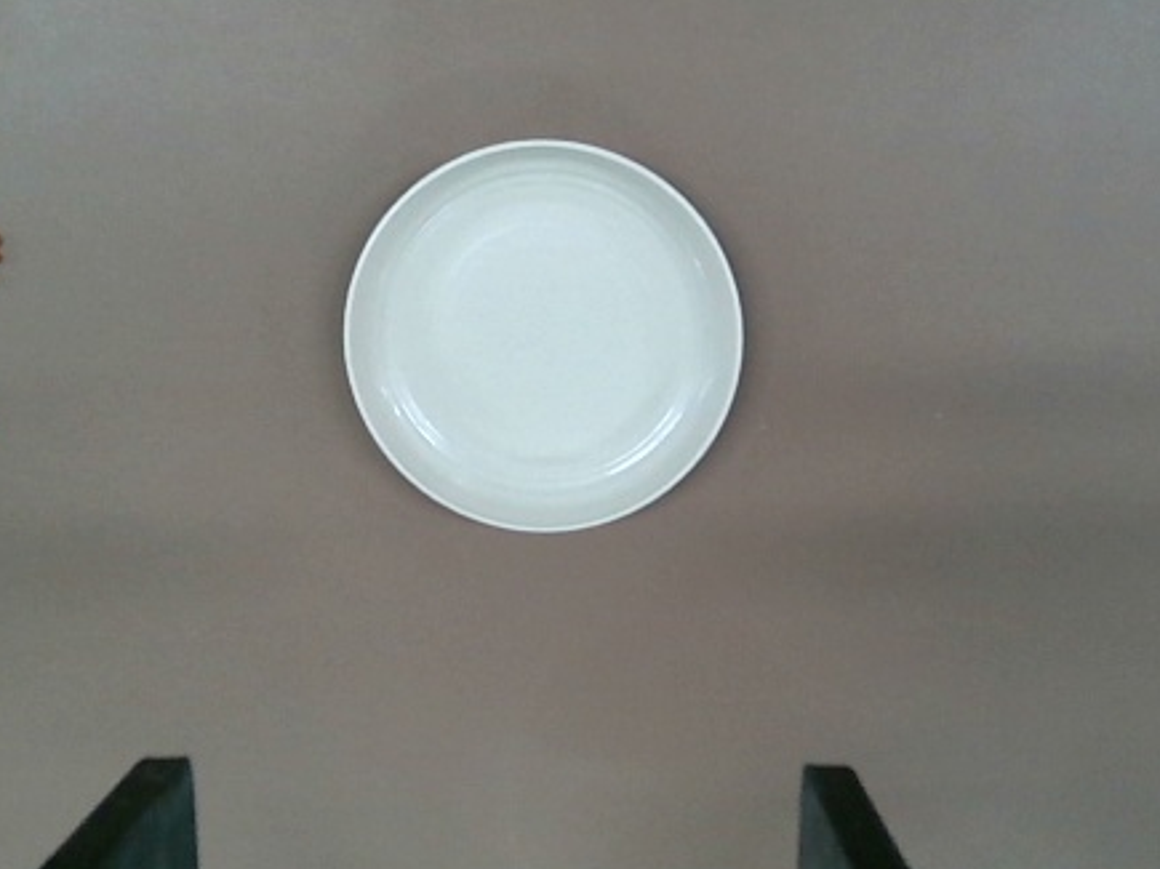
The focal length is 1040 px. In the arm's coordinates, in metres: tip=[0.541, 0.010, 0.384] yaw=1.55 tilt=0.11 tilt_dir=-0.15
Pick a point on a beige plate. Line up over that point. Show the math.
Beige plate: at (545, 337)
Spot straight below the gripper: (556, 364)
Gap right in the image ~ -0.006 m
Gap up in the image ~ 0.014 m
Image right, in the arm's axes = (cos(yaw), sin(yaw)) = (cos(1.55), sin(1.55)) = (0.021, 1.000)
Image up, in the arm's axes = (-sin(yaw), cos(yaw)) = (-1.000, 0.021)
Move = gap right * image right + gap up * image up = -0.006 * (0.021, 1.000) + 0.014 * (-1.000, 0.021) = (-0.014, -0.006) m
New position = tip + move = (0.541, 0.010) + (-0.014, -0.006) = (0.527, 0.004) m
Length of the move = sqrt((-0.014)**2 + (-0.006)**2) = 0.015 m
Lined up before moving (within 0.02 m)? 0.015 < 0.02, so yes
